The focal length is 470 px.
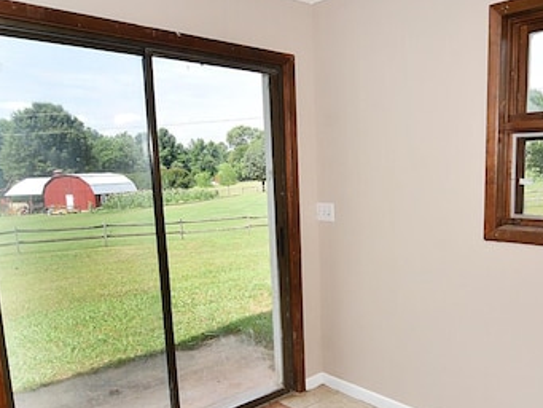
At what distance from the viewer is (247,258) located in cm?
308

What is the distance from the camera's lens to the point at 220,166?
2915 mm

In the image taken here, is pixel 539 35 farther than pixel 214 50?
No

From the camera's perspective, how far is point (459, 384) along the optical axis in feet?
7.95

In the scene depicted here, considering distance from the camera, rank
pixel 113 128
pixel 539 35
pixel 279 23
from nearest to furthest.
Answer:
pixel 539 35, pixel 113 128, pixel 279 23

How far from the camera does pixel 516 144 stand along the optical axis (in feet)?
7.15

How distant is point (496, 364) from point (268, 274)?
5.05 feet

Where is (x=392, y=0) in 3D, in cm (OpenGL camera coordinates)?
(69, 112, -266)

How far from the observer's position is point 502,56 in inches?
85.5

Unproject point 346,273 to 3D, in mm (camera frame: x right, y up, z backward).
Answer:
(505, -463, -3072)

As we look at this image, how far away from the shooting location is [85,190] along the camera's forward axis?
8.19 ft

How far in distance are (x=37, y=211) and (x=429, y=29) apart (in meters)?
2.11

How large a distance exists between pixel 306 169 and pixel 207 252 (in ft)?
2.79

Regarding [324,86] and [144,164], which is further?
[324,86]

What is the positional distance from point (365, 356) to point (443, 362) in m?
0.61

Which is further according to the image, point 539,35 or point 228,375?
point 228,375

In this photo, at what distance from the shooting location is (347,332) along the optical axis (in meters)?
3.10

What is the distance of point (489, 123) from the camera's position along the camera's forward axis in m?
2.20

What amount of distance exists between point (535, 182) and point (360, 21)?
141cm

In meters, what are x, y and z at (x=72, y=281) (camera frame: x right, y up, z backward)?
(-0.94, -0.39, -2.48)

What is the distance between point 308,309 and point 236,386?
68 centimetres

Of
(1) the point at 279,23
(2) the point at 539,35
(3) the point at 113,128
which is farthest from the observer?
(1) the point at 279,23

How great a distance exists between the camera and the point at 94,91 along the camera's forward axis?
251 cm
